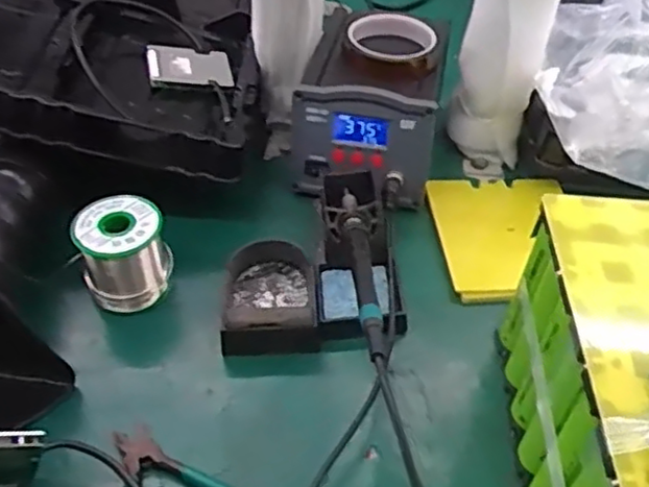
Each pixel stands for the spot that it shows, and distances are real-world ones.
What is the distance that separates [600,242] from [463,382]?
0.525ft

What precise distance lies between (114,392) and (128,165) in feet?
0.65

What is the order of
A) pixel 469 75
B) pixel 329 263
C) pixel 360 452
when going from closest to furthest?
pixel 360 452
pixel 329 263
pixel 469 75

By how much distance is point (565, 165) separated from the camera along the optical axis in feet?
2.19

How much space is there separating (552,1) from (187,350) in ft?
1.39

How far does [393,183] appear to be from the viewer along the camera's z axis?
0.64 m

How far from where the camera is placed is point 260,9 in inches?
25.33

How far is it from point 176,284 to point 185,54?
24.7 centimetres

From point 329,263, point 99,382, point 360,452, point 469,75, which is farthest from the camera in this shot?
point 469,75

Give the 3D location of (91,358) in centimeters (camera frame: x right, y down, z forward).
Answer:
(-18.1, 8.9, 55.5)

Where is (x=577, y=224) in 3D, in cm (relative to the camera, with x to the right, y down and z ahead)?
(16.3, -1.2, 45.9)

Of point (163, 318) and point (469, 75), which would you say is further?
point (469, 75)

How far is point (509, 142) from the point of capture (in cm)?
71.6

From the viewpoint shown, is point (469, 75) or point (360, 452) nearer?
point (360, 452)

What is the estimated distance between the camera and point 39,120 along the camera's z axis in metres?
0.58

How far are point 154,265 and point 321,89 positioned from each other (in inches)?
8.42

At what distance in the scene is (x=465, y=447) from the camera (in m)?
0.51

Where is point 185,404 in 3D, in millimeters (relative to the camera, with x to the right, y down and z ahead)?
(-104, 120, 533)

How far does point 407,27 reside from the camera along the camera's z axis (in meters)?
0.68

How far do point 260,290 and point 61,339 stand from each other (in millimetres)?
159

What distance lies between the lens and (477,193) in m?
0.69

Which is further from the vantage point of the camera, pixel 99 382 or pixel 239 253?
pixel 239 253

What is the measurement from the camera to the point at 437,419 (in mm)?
524
